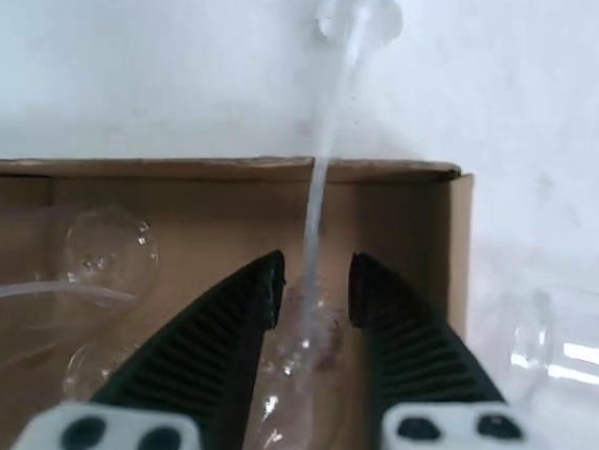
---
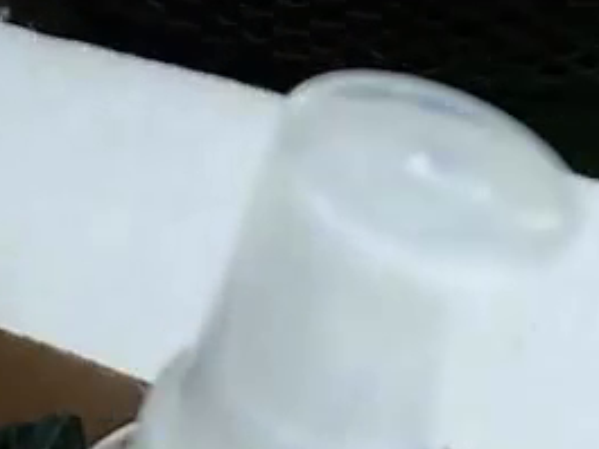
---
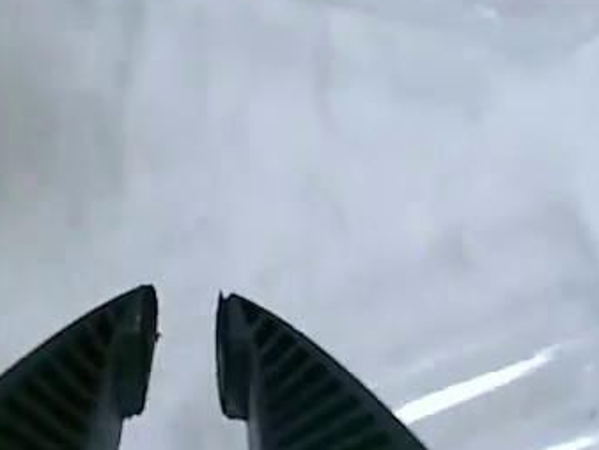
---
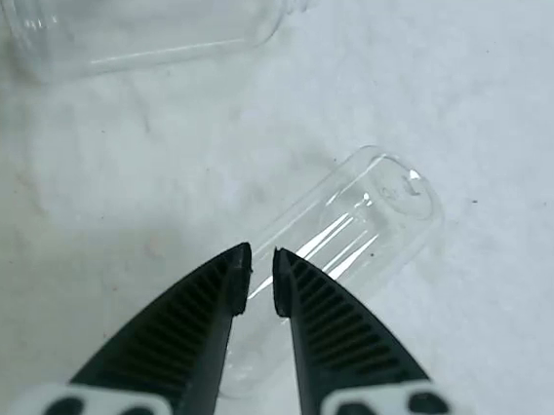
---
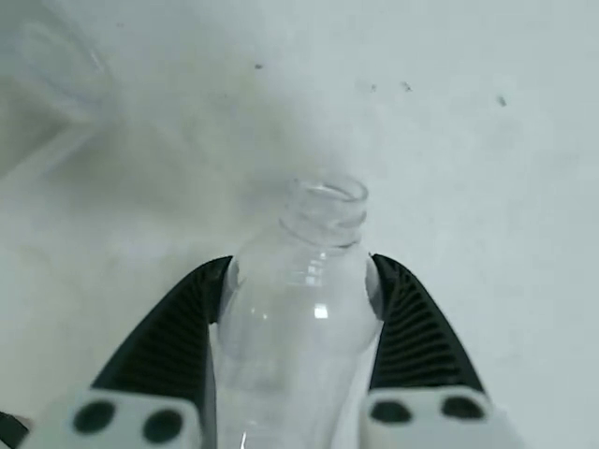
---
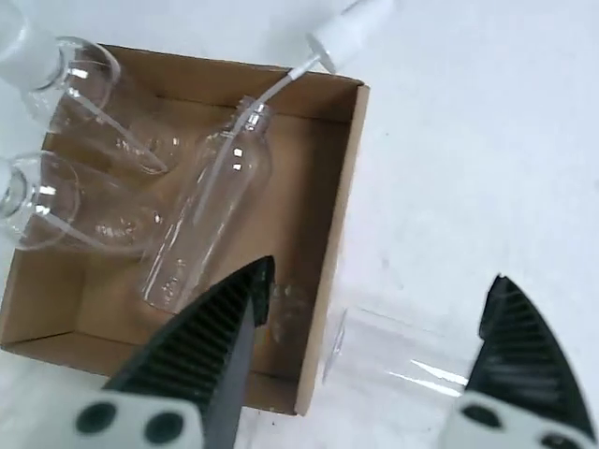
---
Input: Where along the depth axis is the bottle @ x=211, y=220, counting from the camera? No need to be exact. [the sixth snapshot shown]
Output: 10 inches
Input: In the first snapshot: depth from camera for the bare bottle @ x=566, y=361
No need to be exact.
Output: 6 inches
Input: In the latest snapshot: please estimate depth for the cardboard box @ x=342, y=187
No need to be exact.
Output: 8 inches
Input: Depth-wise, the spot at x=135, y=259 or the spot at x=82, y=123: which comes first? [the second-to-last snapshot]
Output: The spot at x=82, y=123
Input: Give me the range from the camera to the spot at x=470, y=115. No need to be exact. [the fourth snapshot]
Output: 8 inches
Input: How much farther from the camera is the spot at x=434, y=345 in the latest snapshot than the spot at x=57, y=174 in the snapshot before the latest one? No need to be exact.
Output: 4 inches
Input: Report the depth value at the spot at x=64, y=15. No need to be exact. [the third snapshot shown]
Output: 7 inches
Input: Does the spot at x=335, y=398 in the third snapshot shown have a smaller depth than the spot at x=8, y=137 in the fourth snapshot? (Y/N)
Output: Y
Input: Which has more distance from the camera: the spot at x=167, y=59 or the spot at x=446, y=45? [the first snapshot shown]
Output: The spot at x=167, y=59
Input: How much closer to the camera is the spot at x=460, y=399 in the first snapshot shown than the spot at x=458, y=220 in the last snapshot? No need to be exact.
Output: 6 inches
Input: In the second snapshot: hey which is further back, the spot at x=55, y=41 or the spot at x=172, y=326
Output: The spot at x=55, y=41
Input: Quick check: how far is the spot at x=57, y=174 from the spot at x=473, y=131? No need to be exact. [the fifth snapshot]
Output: 5 inches
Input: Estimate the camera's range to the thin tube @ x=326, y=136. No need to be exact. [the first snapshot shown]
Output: 7 inches
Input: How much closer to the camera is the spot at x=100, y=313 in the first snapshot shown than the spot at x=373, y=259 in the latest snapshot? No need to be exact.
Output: 2 inches
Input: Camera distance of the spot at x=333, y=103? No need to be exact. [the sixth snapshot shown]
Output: 9 inches
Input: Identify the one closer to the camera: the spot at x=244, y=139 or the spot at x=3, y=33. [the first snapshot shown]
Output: The spot at x=244, y=139
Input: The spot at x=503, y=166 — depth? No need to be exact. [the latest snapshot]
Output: 9 inches
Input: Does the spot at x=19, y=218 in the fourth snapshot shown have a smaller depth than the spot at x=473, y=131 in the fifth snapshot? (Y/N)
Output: N
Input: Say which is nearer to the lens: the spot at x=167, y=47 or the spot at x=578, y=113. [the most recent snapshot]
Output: The spot at x=578, y=113
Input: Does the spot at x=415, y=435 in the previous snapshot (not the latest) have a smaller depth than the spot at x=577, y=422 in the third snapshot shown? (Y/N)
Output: Y
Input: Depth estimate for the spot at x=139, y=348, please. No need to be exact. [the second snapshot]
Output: 9 inches
